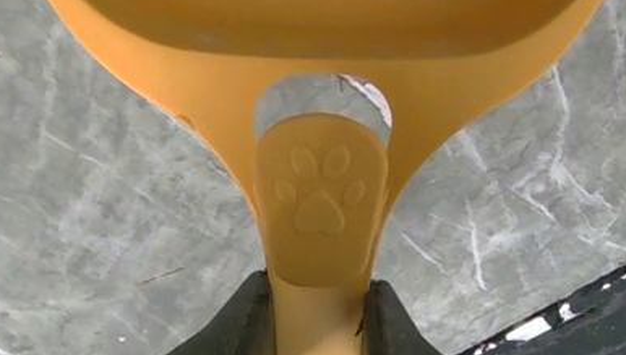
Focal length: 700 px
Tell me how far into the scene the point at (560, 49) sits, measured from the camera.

Maybe 11 cm.

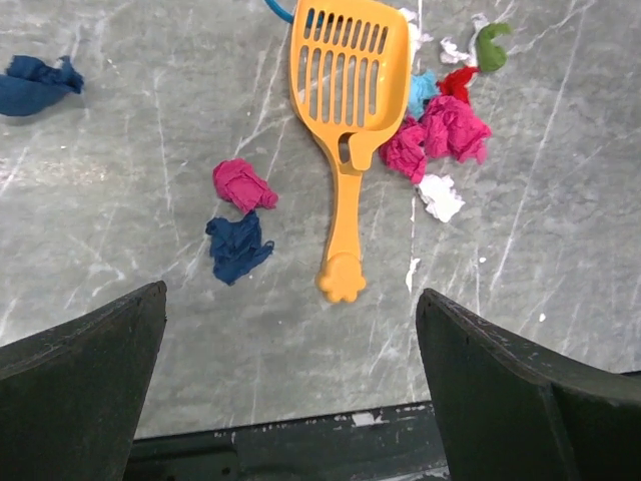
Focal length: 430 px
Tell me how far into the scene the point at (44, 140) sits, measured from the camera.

Maybe 28 cm.

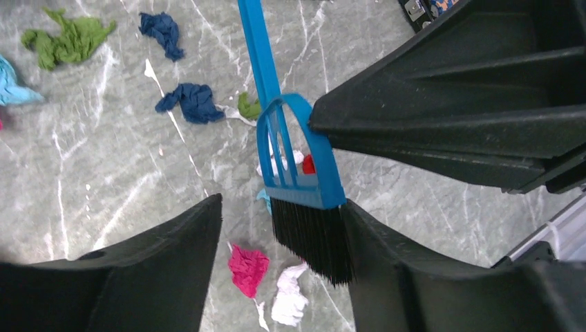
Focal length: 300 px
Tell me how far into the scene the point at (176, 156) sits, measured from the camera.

Maybe 32 cm.

